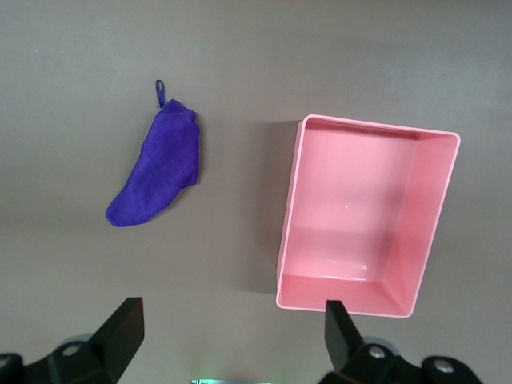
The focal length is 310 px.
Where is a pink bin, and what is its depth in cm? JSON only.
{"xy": [369, 182], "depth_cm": 57.3}
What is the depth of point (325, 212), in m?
0.586
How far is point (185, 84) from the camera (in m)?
0.522
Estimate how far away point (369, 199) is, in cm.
58.2
